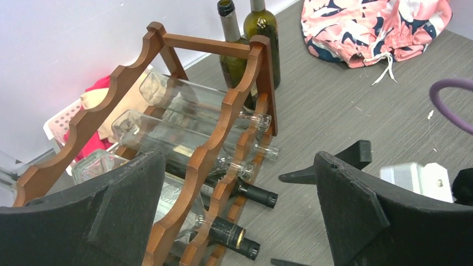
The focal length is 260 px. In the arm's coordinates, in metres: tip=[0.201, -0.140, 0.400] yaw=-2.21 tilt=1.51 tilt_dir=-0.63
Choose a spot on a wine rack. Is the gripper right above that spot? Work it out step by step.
Wine rack: at (36, 181)
Spot straight below the gripper: (276, 262)
Gap right in the picture ≈ -0.291 m
Gap up in the picture ≈ 0.063 m
Picture right, in the arm's axes = (cos(yaw), sin(yaw)) = (cos(-2.21), sin(-2.21)) = (-0.597, -0.803)
Picture up, in the arm's axes = (-sin(yaw), cos(yaw)) = (0.803, -0.597)
Move = gap right × picture right + gap up × picture up = -0.291 × (-0.597, -0.803) + 0.063 × (0.803, -0.597) = (0.224, 0.196) m
Goal = tip + move = (0.201, -0.140) + (0.224, 0.196) = (0.425, 0.056) m
Length of the move = √(0.224² + 0.196²) = 0.298 m
Lined up (within 0.02 m)? 0.298 ≥ 0.02, so no
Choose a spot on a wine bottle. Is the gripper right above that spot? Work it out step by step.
Wine bottle: at (144, 133)
Spot straight below the gripper: (276, 262)
Gap right in the picture ≈ -0.208 m
Gap up in the picture ≈ 0.182 m
Picture right, in the arm's axes = (cos(yaw), sin(yaw)) = (cos(-2.21), sin(-2.21)) = (-0.597, -0.803)
Picture up, in the arm's axes = (-sin(yaw), cos(yaw)) = (0.803, -0.597)
Move = gap right × picture right + gap up × picture up = -0.208 × (-0.597, -0.803) + 0.182 × (0.803, -0.597) = (0.270, 0.058) m
Goal = tip + move = (0.201, -0.140) + (0.270, 0.058) = (0.471, -0.082) m
Length of the move = √(0.270² + 0.058²) = 0.276 m
Lined up (within 0.02 m)? 0.276 ≥ 0.02, so no
